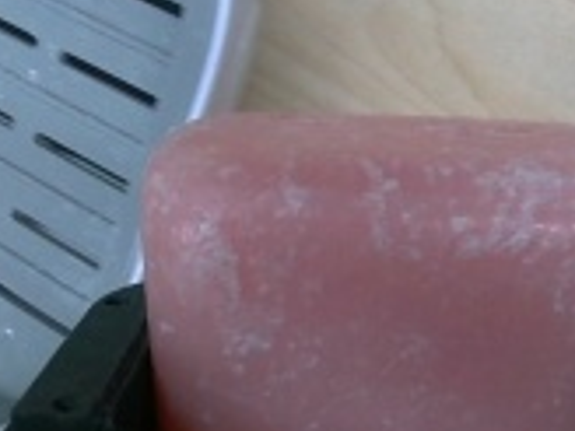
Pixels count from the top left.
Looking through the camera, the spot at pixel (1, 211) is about 15.7 centimeters away.
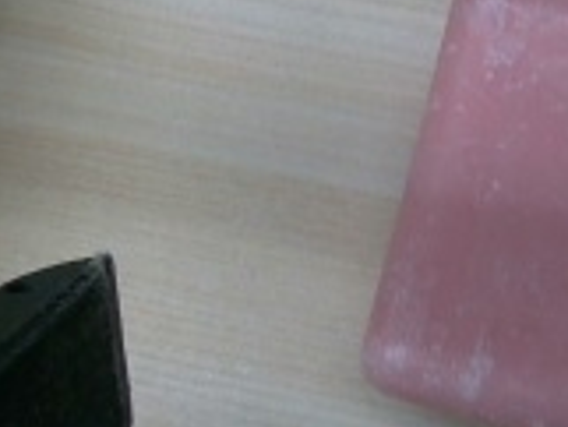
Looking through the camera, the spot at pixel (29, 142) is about 18.5 centimeters away.
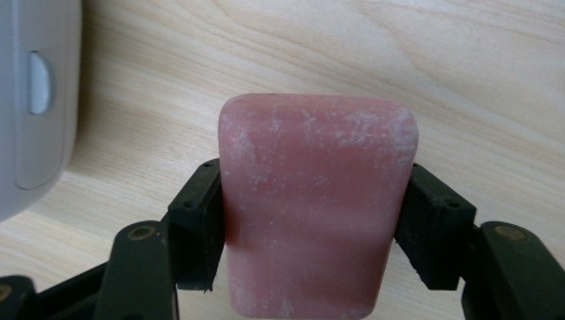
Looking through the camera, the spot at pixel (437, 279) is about 7.4 centimeters away.
